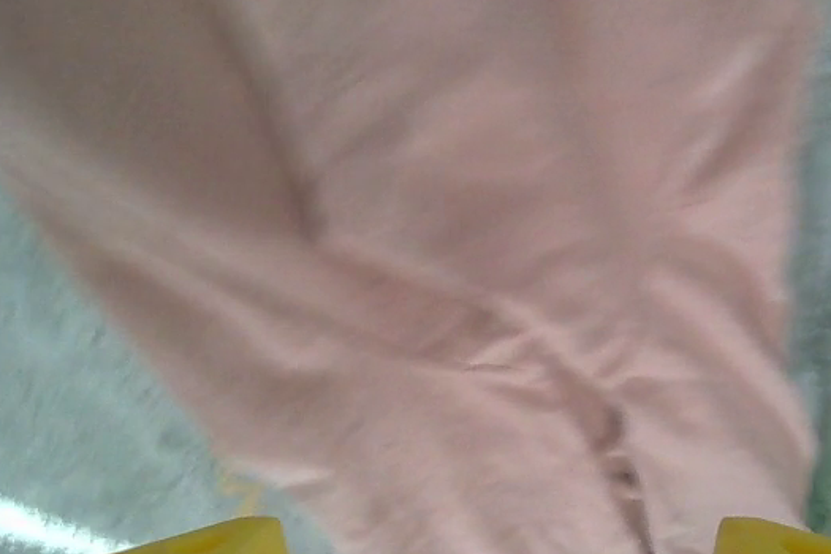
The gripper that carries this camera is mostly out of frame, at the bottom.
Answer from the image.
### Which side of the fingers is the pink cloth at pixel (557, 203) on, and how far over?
19 millimeters to the right.

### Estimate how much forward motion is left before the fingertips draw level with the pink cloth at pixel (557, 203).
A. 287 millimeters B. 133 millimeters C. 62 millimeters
B.

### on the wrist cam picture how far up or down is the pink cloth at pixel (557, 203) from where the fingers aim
18 millimeters up.

